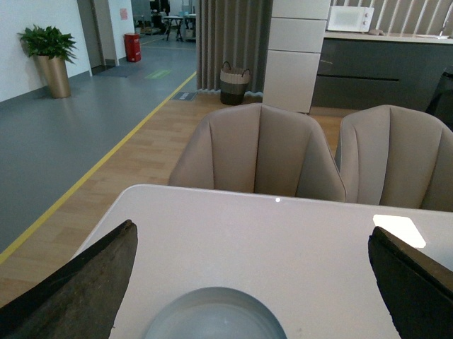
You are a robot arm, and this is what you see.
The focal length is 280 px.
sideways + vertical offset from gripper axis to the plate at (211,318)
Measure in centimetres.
Go 3cm left and 34cm down.
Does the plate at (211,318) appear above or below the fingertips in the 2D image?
The plate at (211,318) appears below the fingertips in the 2D image.
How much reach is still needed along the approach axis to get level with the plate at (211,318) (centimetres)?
18cm from the fingertips.
